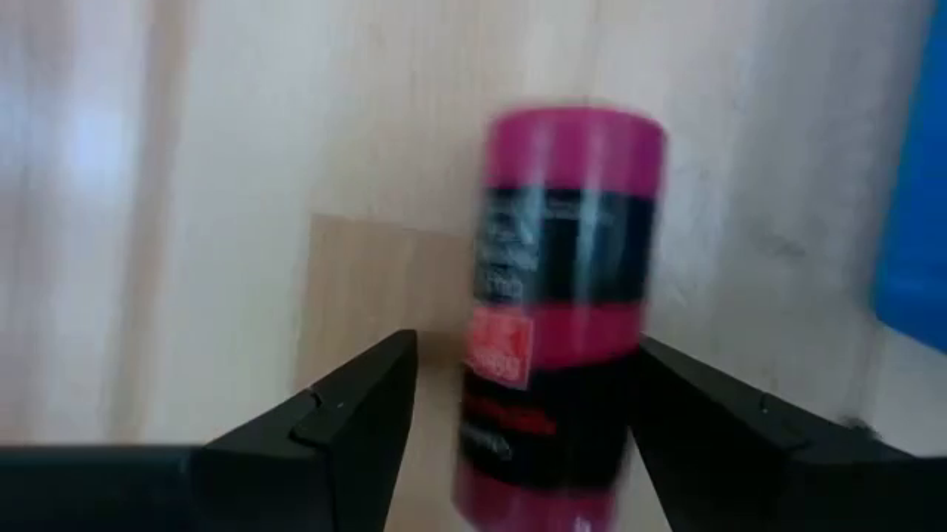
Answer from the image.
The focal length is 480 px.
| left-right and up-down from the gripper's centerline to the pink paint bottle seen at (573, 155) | 0.5 centimetres right / 4.6 centimetres up |
